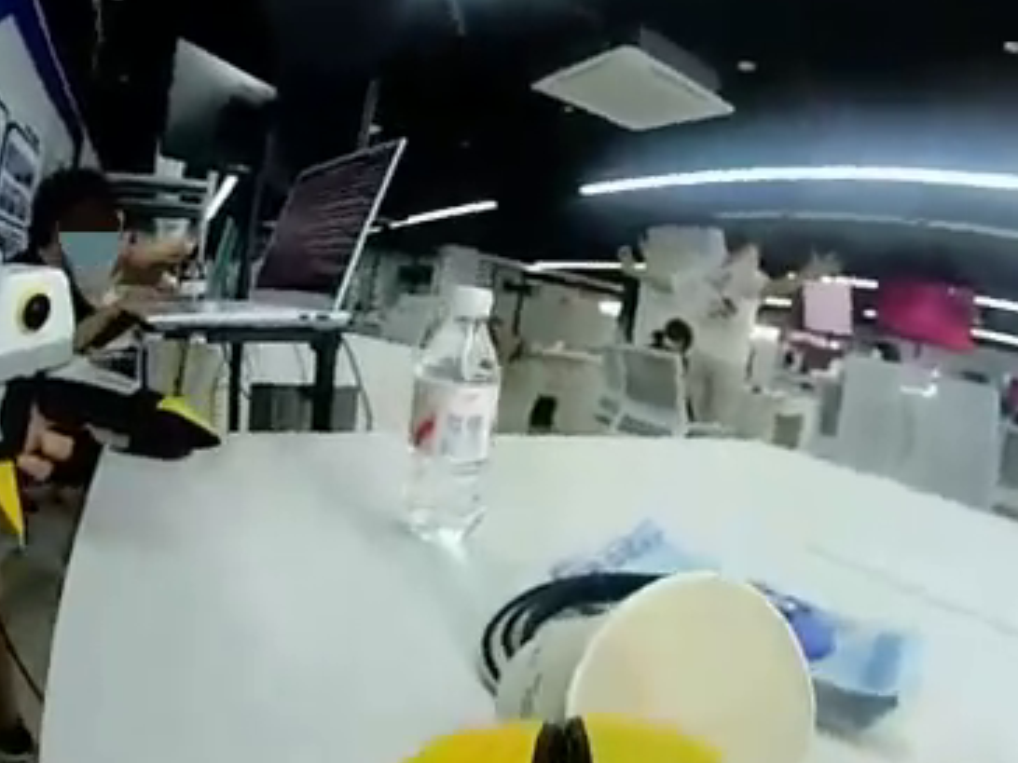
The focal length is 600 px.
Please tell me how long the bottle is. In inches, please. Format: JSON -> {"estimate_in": 6.9}
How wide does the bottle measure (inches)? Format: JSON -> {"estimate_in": 2.2}
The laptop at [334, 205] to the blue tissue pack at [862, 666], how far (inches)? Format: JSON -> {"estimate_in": 32.5}
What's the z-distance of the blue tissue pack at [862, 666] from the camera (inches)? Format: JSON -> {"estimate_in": 10.5}
